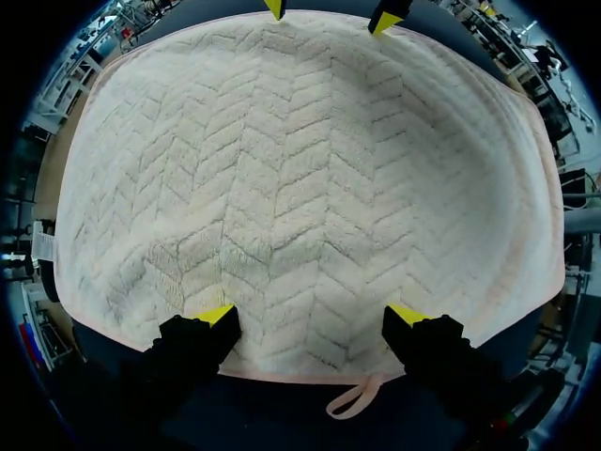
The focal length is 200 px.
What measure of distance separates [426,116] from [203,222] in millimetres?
166

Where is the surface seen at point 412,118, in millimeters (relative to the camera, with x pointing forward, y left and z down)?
(108, -73, -79)

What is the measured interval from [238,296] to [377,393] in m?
0.111

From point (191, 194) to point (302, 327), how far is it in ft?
0.318

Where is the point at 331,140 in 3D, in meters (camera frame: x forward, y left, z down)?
(0.104, -0.013, -0.052)

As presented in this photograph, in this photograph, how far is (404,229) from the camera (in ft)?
0.345

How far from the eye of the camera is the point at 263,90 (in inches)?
4.01

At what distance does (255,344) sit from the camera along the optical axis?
97 mm

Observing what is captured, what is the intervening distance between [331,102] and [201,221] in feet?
0.342

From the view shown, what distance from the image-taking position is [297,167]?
0.102 metres

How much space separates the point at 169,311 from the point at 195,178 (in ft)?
0.274

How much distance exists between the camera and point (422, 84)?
111 millimetres

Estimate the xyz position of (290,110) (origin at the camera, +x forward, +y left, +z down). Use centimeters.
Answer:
(10.3, 1.1, -7.3)

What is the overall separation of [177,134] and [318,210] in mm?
105

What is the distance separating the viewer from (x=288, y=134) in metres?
0.102

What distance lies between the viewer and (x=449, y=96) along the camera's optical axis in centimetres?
11.2

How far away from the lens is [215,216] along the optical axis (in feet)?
0.324

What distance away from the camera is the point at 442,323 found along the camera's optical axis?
0.066 metres
